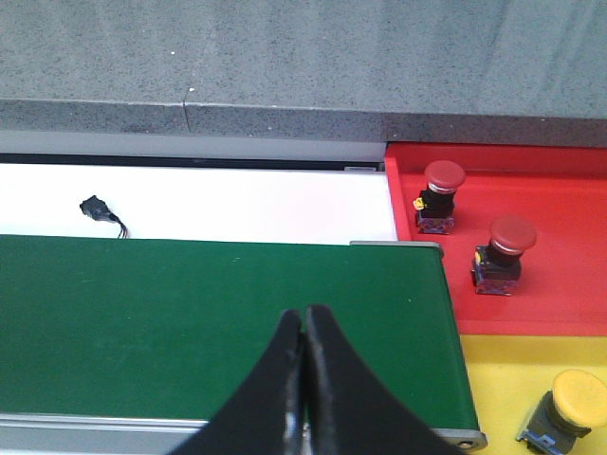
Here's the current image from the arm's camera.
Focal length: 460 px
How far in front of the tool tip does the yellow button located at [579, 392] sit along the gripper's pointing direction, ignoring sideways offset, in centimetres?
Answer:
13.9 cm.
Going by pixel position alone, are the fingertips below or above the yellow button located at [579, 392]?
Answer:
Above.
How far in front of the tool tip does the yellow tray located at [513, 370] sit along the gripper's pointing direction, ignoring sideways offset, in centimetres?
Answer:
21.5 cm.
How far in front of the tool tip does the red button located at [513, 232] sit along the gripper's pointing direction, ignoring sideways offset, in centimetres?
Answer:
26.1 cm.
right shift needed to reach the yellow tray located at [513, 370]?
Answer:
Yep.
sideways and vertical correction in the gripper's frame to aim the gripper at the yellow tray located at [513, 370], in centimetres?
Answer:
17.2 cm to the right, 18.1 cm down.
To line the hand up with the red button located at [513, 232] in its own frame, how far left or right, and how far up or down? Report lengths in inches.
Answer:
7.0 in to the right, 3.1 in down.
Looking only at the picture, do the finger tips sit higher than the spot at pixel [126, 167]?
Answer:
Nope.
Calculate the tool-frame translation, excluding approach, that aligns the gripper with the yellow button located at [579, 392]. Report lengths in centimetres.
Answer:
17.5 cm to the right, 13.8 cm down.
